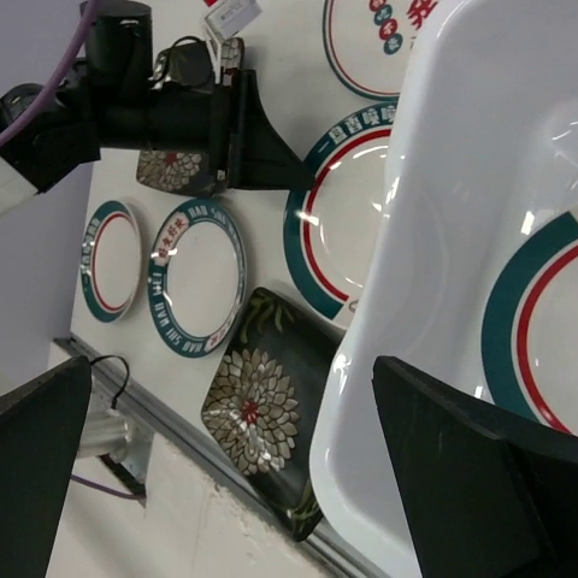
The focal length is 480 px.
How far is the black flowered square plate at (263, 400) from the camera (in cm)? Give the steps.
Actual span: about 21.0 cm
Edge pixels: (259, 493), (276, 295)
Span in the image = sqrt((276 - 259)^2 + (493 - 295)^2) = 199 px
Depth = focal length * actual span / span in the image = 480 * 21.0 / 199 = 50.7 cm
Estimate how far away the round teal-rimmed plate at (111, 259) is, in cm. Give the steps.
Actual span: about 19.7 cm
Edge pixels: (111, 201), (111, 322)
Span in the image = 322 - 201 = 121 px
Depth = focal length * actual span / span in the image = 480 * 19.7 / 121 = 78.1 cm
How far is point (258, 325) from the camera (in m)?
0.52
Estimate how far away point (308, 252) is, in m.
0.48
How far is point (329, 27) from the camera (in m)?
0.48
